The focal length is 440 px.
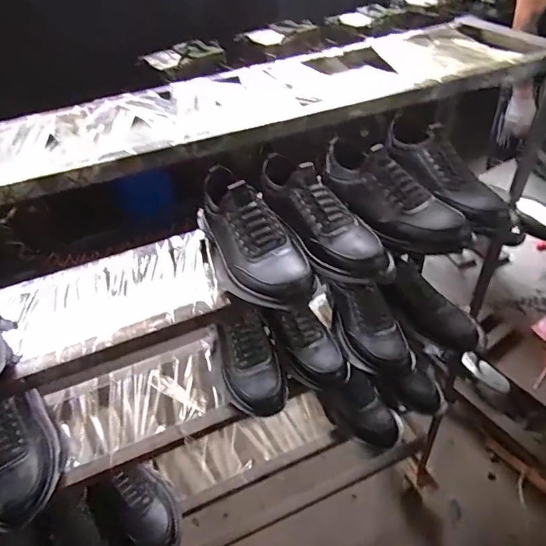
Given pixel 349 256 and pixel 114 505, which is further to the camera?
pixel 114 505

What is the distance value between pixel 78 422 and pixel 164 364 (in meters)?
0.191

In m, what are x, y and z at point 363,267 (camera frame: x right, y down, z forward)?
(0.122, -0.008, 0.589)

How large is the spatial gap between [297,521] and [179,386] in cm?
93.2

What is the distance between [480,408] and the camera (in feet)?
5.756

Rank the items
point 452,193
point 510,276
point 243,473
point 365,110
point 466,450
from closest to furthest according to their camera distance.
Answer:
point 365,110 < point 452,193 < point 243,473 < point 510,276 < point 466,450

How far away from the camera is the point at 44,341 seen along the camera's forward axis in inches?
23.83

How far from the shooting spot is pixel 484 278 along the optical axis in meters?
0.870

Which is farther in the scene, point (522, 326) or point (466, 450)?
point (466, 450)

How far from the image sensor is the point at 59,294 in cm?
66.4

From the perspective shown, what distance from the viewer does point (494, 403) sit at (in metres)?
1.739

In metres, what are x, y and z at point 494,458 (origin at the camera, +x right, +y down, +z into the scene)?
(0.839, 0.703, 1.657)

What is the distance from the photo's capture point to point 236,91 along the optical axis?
21.53 inches

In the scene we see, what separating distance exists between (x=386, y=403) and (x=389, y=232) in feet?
1.936

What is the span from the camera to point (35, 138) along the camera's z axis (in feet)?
1.554

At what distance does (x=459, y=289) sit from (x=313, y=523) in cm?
93.9

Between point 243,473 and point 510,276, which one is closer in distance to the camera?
point 243,473

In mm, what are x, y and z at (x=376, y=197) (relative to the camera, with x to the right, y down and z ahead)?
(161, -117, 676)

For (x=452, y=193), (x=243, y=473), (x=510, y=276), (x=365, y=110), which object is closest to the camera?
(x=365, y=110)

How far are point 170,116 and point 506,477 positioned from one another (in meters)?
1.746

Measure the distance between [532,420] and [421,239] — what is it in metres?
1.530

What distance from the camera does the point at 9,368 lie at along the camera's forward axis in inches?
21.71

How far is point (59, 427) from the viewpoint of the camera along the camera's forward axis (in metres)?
0.841
